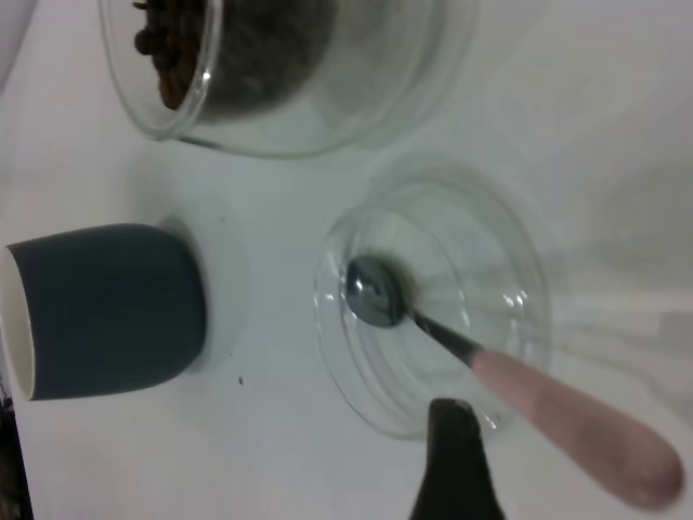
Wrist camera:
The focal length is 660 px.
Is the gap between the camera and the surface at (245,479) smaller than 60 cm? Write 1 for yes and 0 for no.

1

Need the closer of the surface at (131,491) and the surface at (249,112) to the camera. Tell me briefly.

The surface at (249,112) is in front.

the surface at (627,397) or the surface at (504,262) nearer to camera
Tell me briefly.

Looks like the surface at (627,397).

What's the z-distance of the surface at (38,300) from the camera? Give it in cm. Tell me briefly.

Depth: 30.7 cm.

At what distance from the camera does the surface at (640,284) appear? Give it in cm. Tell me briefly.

16.3 cm, roughly.

